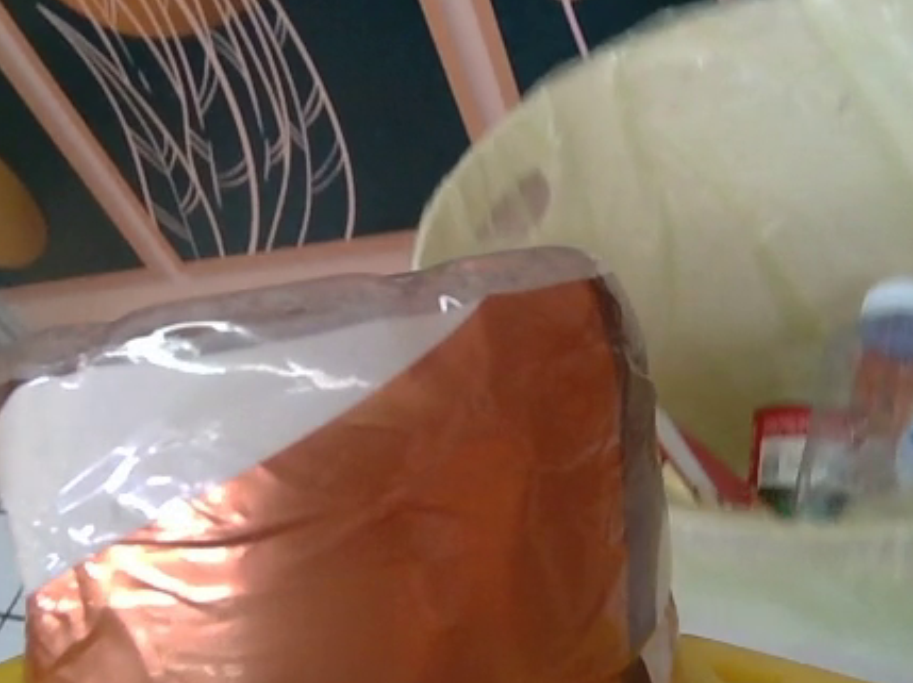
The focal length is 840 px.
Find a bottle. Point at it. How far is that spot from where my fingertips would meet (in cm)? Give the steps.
Where the fingertips would meet: pixel (409, 676), depth ~ 9.3 cm
Bottle: pixel (911, 401), depth ~ 35.4 cm
Forward = object depth - fingertip depth = 35.4 - 9.3 = 26.1 cm
Right of the fingertips ~ 21.9 cm
Down from the fingertips ~ -2.0 cm
Total distance = sqrt(forward**2 + right**2 + down**2) = sqrt(26.1**2 + 21.9**2 + (-2.0)**2) = 34.1 cm
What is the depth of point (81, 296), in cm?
85.3
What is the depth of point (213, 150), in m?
0.659
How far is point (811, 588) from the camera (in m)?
0.196
